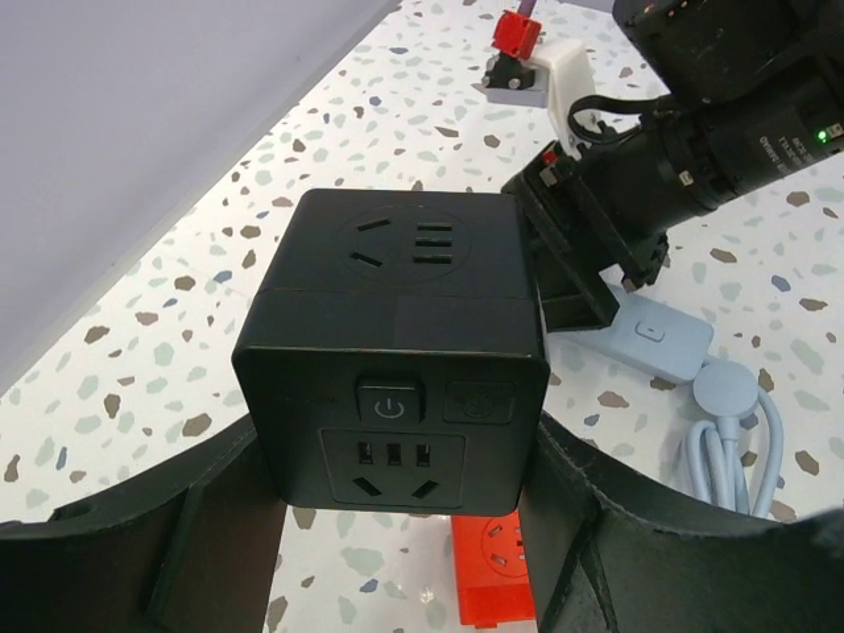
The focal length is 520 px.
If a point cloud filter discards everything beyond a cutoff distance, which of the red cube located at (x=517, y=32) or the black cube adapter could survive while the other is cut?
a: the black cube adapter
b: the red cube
a
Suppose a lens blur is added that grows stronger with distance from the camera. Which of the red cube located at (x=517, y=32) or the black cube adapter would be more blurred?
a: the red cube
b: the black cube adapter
a
